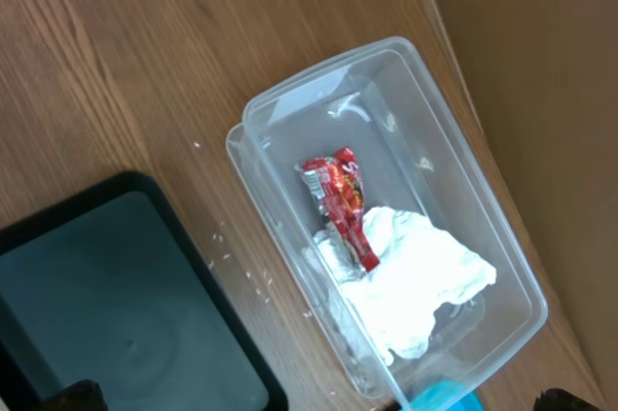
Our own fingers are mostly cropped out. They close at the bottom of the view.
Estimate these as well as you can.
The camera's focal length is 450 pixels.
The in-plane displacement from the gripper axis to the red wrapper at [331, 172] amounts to 0.8 cm right and 6.4 cm down.
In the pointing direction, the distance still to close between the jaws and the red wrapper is 38.7 cm.
